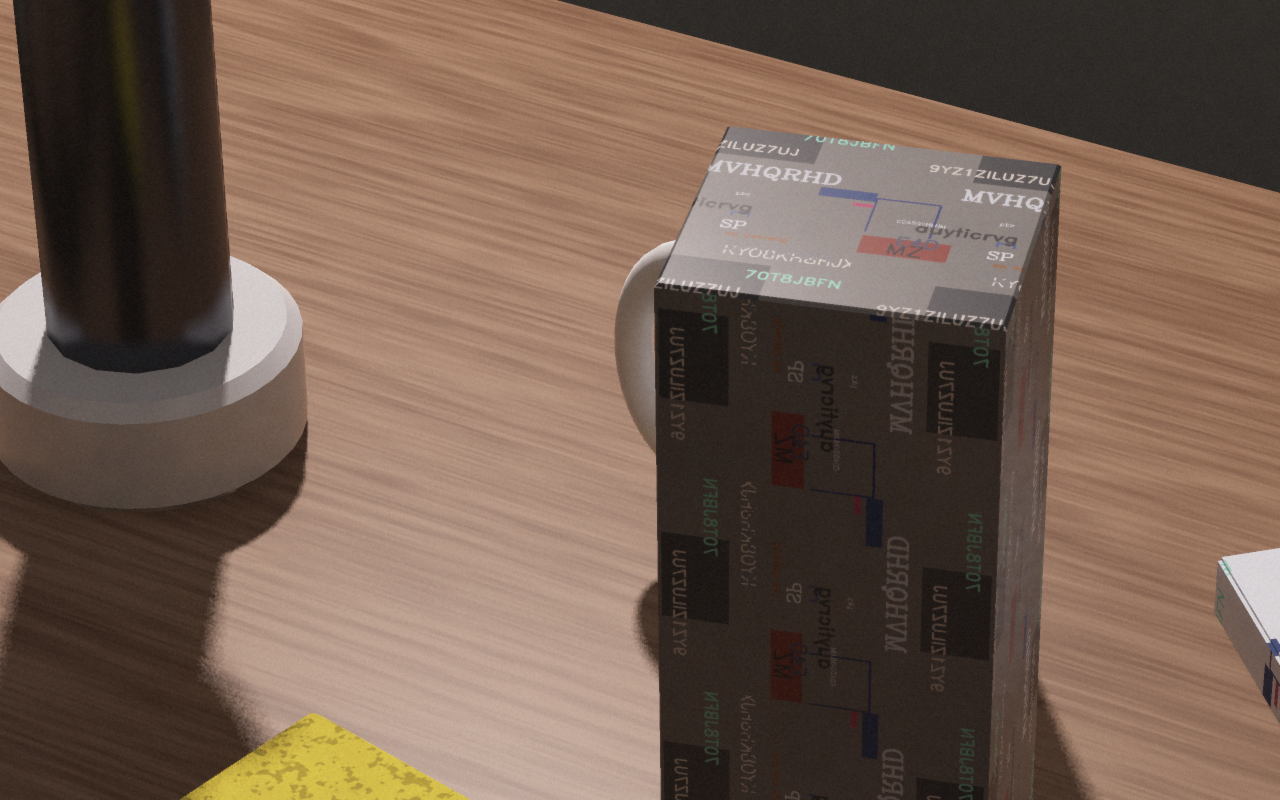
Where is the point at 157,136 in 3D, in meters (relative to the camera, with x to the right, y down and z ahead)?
(-0.123, -0.067, 1.153)

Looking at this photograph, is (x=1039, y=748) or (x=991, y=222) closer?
(x=991, y=222)

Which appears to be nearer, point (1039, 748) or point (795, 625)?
point (795, 625)

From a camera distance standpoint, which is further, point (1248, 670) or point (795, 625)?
point (1248, 670)

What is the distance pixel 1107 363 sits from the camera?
49.29 inches

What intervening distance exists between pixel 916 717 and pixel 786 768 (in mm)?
33

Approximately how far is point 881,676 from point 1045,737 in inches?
7.29

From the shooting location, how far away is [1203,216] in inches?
51.78

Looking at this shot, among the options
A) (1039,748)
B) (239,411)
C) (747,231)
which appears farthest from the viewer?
(239,411)

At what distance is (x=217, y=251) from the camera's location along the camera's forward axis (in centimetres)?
118.9

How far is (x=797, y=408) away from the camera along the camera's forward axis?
906 mm

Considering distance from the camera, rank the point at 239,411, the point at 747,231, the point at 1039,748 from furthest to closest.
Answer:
the point at 239,411
the point at 1039,748
the point at 747,231

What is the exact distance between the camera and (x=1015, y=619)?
95.6 centimetres

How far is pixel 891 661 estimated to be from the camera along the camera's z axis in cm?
93.5

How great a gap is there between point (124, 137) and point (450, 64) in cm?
25.7

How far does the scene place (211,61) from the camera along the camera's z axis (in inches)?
45.72

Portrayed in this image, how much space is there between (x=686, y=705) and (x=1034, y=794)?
16.8cm

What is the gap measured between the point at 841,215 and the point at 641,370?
0.246 metres

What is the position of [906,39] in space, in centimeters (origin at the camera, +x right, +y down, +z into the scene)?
(9.2, -12.5, 156.5)

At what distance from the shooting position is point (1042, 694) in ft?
3.703

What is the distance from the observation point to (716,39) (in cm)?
160.7

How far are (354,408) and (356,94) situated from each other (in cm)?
17.1

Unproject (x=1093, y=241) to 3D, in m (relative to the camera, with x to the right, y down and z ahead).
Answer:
(0.131, -0.046, 1.305)
